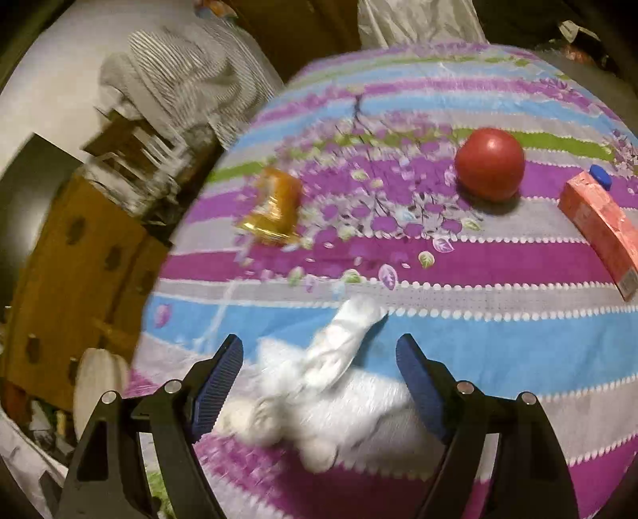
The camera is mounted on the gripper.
1. Looking from the camera, how much further away is the spot at pixel (444, 98) than the spot at pixel (328, 475), in cm? No need to be exact.
18 centimetres
2. Which one is less deep in the scene, the spot at pixel (327, 371) or the spot at pixel (127, 196)?
the spot at pixel (327, 371)
3. Estimate the real-world distance between the spot at pixel (370, 456) and the spot at pixel (258, 420). (Unit: cm) No need to be exact.
8 centimetres
4. What depth would a depth sensor at the camera report for the spot at pixel (370, 456), in cm? No need to be exact.
13 centimetres
5. Could you tell me how far apart the spot at pixel (127, 196) and the spot at pixel (413, 138) really are, in cm? No need to be exact.
122 centimetres
6. distance from camera to the spot at pixel (258, 420), in cm? No need to be exact.
14 centimetres
